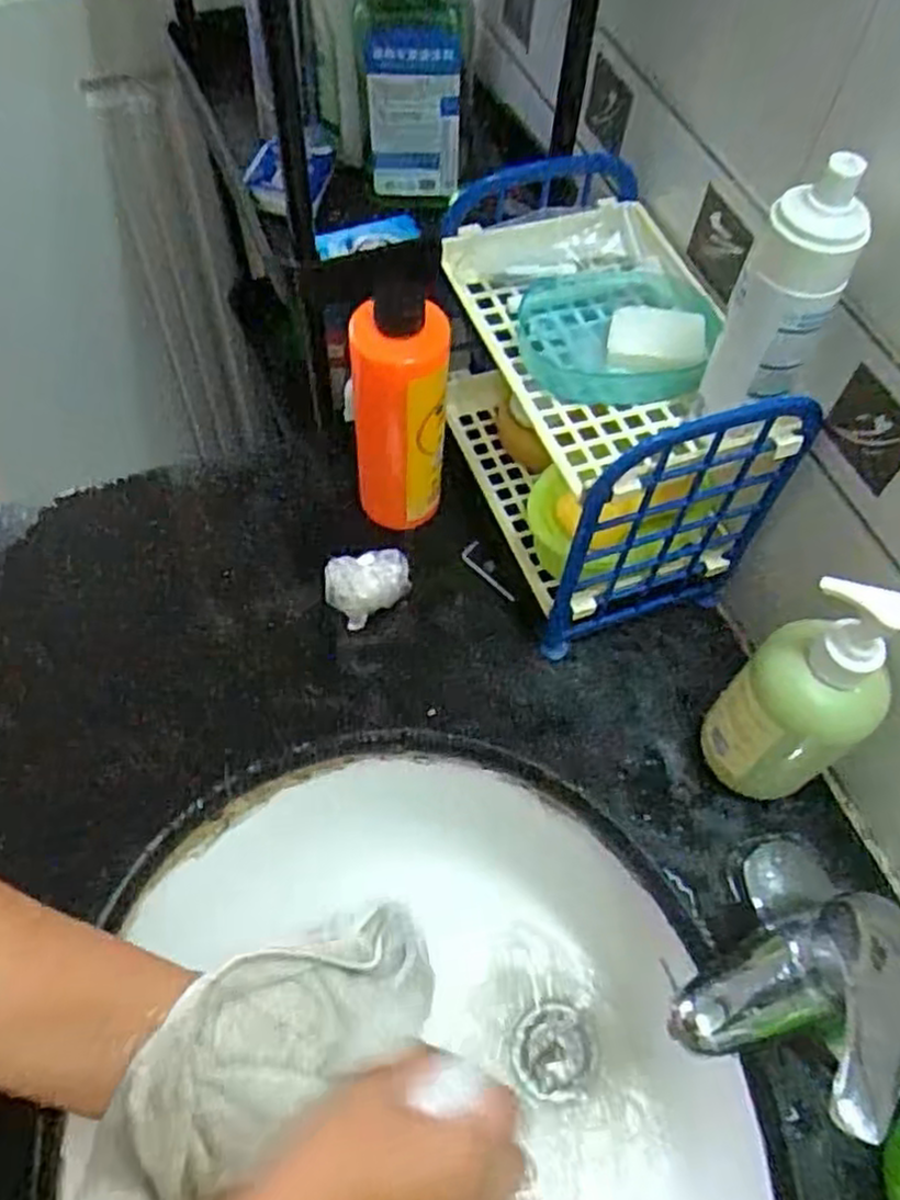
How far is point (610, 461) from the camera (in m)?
0.477
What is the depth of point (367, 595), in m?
0.543
